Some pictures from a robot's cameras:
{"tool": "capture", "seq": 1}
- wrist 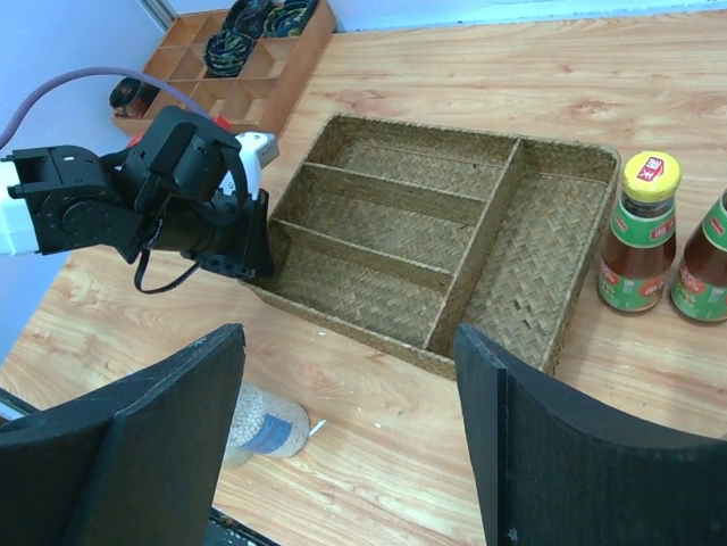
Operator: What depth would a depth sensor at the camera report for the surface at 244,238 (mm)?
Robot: 511
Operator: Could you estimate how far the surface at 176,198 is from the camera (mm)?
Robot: 426
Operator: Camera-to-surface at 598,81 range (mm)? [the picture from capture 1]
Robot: 574
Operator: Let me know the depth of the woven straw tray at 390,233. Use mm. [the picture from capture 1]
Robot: 571
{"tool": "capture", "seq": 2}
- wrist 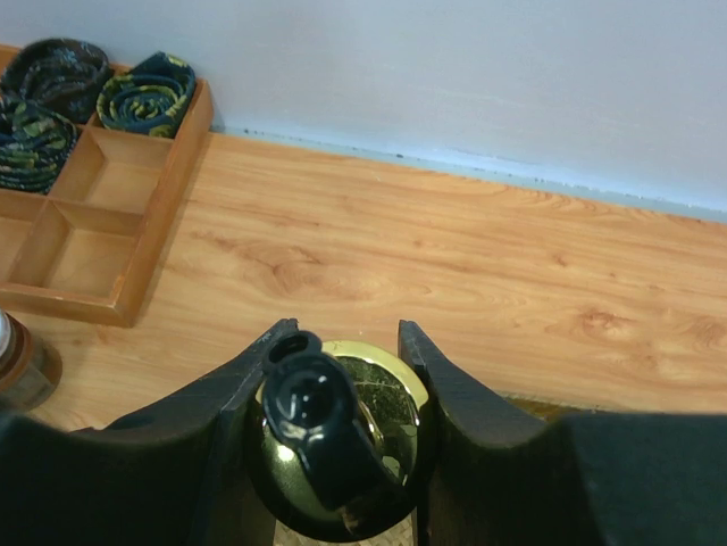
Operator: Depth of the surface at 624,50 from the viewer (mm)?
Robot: 417
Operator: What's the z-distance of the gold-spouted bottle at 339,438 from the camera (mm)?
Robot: 79
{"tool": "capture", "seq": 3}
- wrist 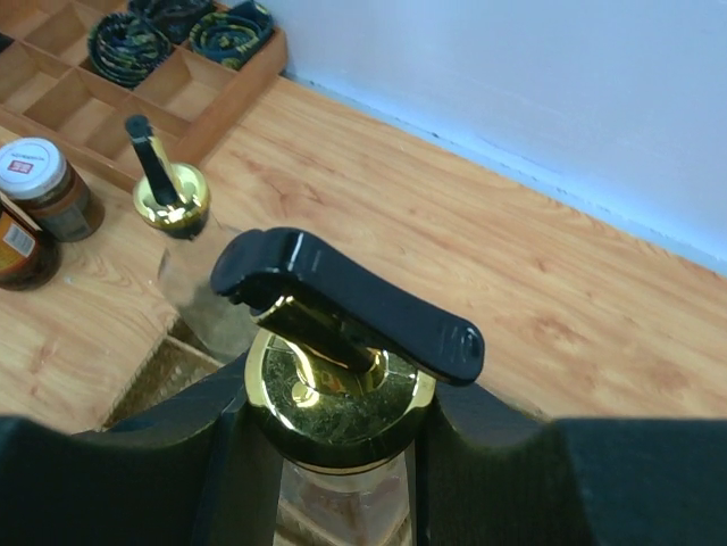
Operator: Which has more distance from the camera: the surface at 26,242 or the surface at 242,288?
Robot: surface at 26,242
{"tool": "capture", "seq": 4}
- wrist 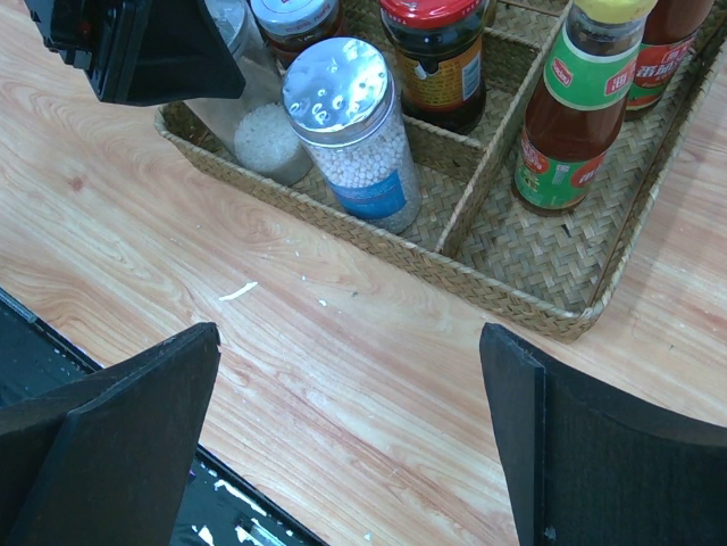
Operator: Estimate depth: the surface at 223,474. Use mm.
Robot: 354
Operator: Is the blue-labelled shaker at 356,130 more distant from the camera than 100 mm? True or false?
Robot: True
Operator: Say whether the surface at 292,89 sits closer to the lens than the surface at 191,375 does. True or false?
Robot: False
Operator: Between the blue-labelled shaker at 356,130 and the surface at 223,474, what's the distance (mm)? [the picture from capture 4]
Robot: 263
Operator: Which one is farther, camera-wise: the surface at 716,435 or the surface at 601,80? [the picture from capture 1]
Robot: surface at 601,80
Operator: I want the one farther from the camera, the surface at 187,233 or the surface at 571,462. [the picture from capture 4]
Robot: surface at 187,233
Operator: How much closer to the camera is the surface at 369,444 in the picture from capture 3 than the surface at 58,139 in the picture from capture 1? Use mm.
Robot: 717
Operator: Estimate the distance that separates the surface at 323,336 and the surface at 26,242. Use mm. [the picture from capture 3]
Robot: 475
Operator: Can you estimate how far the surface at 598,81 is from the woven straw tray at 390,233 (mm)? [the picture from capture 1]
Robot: 308
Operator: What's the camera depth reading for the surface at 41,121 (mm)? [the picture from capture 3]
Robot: 545
